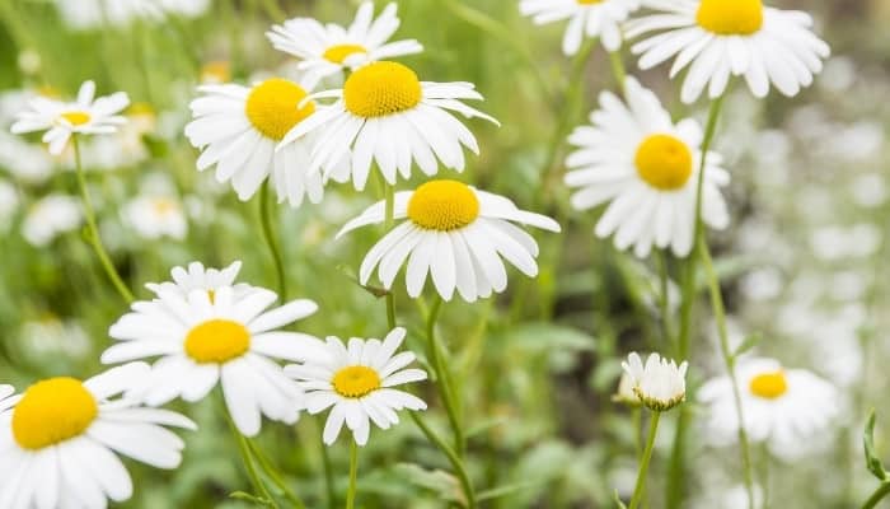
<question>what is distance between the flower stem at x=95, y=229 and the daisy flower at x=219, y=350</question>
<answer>Approx. 104 mm</answer>
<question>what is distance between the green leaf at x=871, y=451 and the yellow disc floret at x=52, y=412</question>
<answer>Approx. 172 mm</answer>
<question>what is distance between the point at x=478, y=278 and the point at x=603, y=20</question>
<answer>Approx. 107 mm</answer>
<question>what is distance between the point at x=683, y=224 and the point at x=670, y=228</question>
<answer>Approx. 4 mm</answer>
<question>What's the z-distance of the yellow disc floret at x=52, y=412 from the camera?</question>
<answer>Approx. 301 mm</answer>
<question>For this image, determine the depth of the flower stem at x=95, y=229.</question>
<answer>Approx. 392 mm</answer>
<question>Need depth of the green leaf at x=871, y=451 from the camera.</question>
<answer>Approx. 333 mm</answer>
